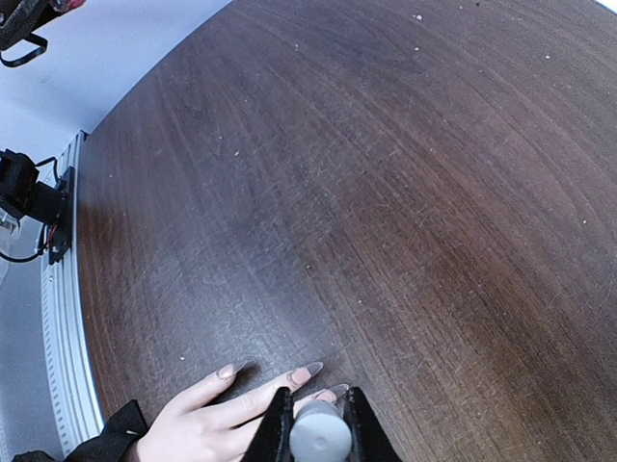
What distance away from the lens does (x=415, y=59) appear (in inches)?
10.37

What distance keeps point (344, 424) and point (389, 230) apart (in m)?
0.161

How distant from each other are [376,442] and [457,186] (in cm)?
18.7

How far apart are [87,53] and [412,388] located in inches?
27.62

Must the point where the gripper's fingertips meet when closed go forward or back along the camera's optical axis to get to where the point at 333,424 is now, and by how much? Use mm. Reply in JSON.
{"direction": "back", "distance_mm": 23}

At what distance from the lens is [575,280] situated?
154mm

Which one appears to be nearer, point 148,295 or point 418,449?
point 418,449

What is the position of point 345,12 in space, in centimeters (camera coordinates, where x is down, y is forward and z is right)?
(-25.9, 33.2, 3.9)

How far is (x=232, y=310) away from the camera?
24.5 centimetres

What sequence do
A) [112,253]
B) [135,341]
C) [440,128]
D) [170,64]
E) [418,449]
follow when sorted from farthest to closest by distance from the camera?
1. [170,64]
2. [112,253]
3. [135,341]
4. [440,128]
5. [418,449]

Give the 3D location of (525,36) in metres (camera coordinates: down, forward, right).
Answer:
(-0.181, 0.223, 0.199)

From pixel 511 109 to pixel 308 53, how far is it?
22.0cm

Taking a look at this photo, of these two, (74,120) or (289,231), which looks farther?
(74,120)

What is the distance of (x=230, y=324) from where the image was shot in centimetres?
24.2

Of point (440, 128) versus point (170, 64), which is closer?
point (440, 128)

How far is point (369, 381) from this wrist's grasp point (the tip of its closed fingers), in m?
0.108

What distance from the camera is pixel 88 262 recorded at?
0.366 metres

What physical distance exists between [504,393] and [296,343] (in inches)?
5.50

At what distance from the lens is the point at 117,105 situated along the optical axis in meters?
0.514

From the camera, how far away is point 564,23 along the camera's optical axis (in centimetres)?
21.0

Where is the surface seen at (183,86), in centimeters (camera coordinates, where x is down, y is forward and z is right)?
(-20.6, 41.6, -18.6)

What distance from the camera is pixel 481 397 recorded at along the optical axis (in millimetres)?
156

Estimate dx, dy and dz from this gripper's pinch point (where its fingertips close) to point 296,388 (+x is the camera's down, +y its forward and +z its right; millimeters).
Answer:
(45, 95, -12)

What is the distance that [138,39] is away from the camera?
1.599 feet

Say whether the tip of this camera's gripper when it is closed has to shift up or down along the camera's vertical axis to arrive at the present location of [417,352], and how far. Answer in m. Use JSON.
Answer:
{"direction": "down", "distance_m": 0.020}

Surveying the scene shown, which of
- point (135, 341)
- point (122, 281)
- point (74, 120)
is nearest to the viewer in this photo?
point (135, 341)

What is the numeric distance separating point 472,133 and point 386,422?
0.208m
